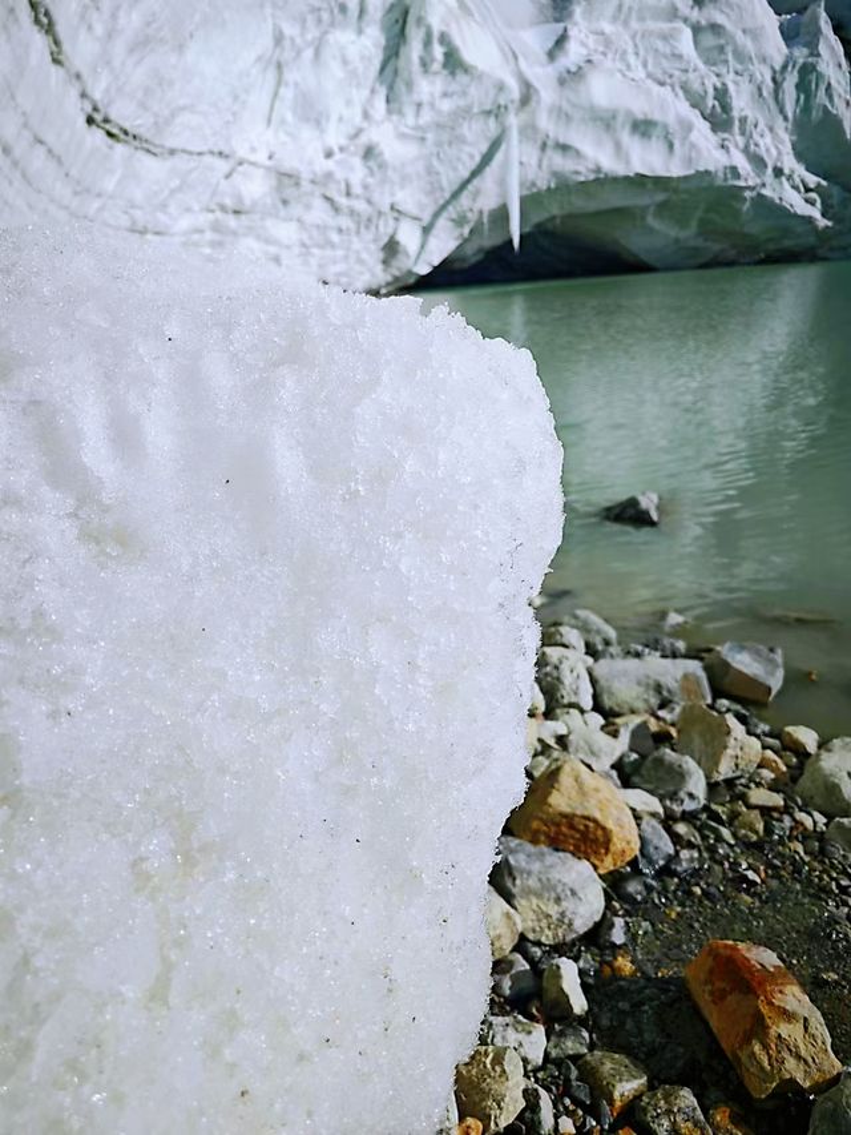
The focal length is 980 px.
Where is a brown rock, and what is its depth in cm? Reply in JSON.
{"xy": [762, 1018], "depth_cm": 146.0}
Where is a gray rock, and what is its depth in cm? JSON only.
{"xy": [646, 683], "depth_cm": 249.2}
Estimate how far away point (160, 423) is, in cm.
112.7
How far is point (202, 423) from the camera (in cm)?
113.9
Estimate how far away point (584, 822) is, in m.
1.82
